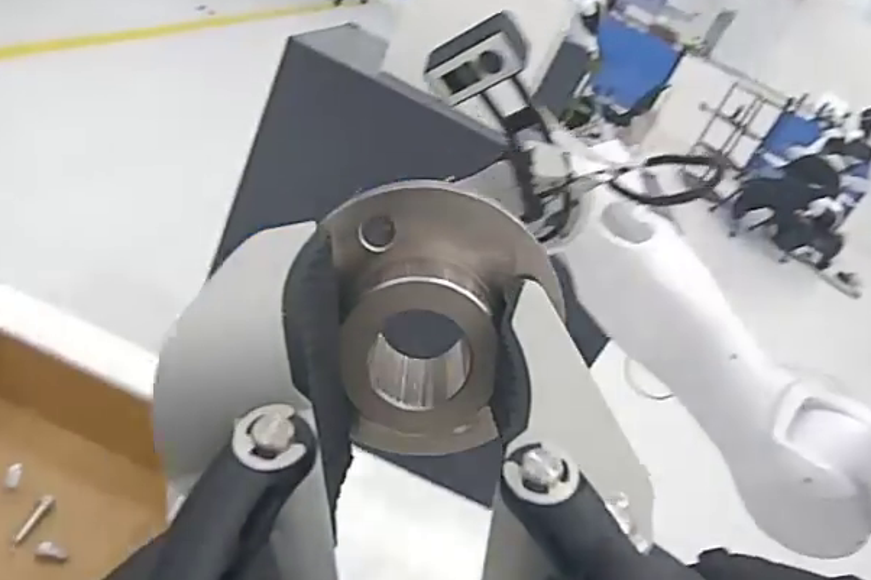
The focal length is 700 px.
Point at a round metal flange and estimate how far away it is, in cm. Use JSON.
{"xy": [427, 250], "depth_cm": 13.7}
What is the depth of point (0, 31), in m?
3.086
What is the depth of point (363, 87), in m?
1.091
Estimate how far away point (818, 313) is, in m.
4.414
